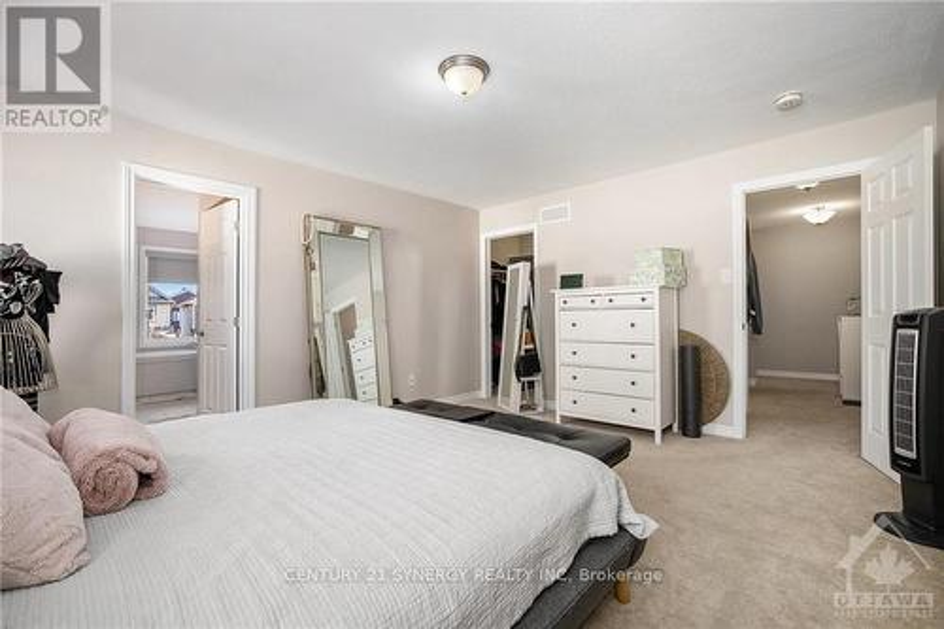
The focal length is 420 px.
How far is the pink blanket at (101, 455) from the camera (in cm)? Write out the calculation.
Opposite edges: (80, 408), (127, 506)
True size ≈ 25.3 cm
Size in pixels = √((127 - 80)² + (506 - 408)²) = 109 px
Distance = focal length · true size / size in pixels = 420 · 25.3 / 109 = 97.5 cm
